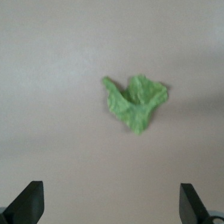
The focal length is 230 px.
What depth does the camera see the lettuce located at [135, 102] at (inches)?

16.8 in

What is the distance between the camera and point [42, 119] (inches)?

18.7 in

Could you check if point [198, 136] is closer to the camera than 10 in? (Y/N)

N

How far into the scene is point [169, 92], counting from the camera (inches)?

17.1 in

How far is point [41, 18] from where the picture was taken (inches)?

17.2 in

